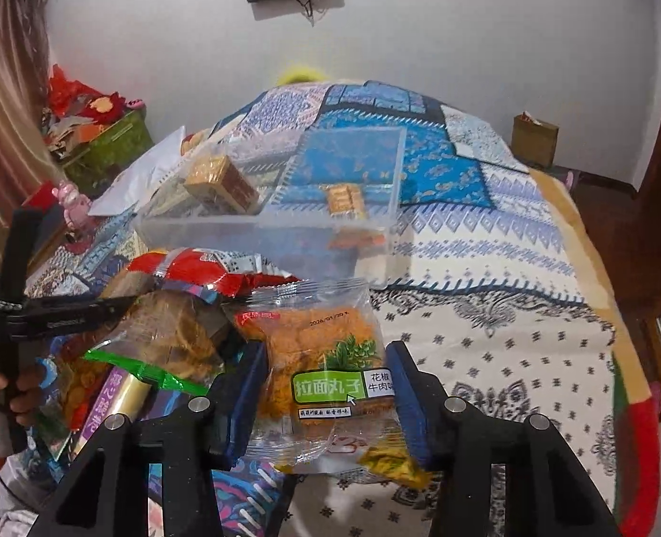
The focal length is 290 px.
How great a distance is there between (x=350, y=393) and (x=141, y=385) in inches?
6.64

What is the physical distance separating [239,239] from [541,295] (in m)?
0.251

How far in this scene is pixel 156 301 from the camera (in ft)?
0.501

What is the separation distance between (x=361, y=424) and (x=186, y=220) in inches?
8.36

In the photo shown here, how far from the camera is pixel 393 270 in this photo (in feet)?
0.814

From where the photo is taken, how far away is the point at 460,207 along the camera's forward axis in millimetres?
280

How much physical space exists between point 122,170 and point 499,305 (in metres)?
1.377

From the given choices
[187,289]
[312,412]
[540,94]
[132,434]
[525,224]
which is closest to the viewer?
[132,434]

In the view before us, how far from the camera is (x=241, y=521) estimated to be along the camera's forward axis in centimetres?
11.2

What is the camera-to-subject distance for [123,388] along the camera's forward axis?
0.164 m

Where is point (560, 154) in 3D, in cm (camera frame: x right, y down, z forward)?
(131.4, -65.8, 121.1)

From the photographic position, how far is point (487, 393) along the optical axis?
0.485 ft

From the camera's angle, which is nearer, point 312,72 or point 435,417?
point 435,417

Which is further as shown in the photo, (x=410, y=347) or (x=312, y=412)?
(x=410, y=347)

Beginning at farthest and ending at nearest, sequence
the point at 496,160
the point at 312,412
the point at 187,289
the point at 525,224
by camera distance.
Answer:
1. the point at 496,160
2. the point at 525,224
3. the point at 187,289
4. the point at 312,412

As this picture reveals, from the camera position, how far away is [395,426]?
103 mm

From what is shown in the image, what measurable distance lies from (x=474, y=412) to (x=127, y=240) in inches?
18.05

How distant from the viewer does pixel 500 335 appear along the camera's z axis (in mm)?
168

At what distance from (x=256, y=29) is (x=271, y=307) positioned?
57.62 inches

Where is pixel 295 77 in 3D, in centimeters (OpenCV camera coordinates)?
(-16.1, -91.8, 119.9)

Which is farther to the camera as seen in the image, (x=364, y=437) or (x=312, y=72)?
(x=312, y=72)

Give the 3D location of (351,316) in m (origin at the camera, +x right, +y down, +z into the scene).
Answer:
(0.009, 0.021, 0.130)

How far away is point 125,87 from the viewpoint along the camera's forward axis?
120.6 cm
